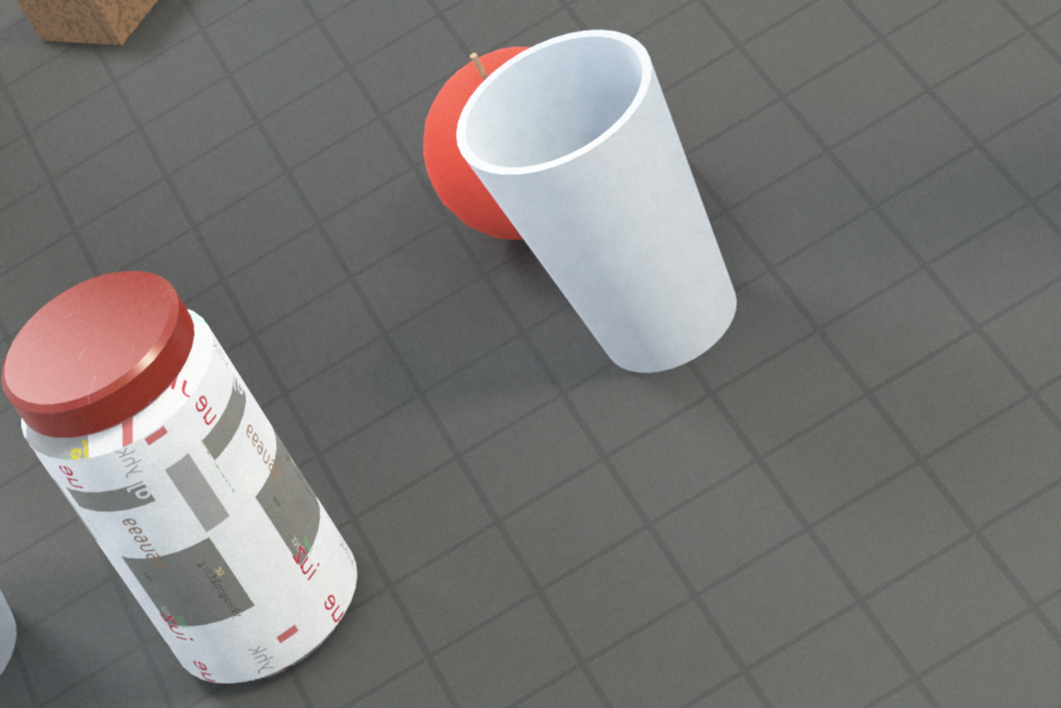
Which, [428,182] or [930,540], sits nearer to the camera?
[930,540]

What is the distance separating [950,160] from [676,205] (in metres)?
0.111

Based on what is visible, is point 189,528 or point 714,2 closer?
point 189,528

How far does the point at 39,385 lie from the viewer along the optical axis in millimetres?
1204

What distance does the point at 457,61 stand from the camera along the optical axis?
1.484m

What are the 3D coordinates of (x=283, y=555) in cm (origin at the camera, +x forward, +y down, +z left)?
(124.4, 6.4, 7.9)

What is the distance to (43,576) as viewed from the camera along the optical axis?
53.50 inches

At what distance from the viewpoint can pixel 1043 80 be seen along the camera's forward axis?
1331 millimetres

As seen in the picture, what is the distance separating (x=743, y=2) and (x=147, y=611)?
34.1cm

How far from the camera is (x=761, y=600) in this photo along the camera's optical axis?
1.203 metres

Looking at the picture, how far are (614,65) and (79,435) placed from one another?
0.722 feet

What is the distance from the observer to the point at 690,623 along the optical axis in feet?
3.966

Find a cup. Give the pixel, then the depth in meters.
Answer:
[603,195], 1.244 meters

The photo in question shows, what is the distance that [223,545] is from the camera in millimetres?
1229

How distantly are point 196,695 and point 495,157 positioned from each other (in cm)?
20.2

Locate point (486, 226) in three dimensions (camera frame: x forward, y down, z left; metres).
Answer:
(1.361, -0.044, 0.015)

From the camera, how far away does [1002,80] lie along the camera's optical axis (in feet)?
4.396
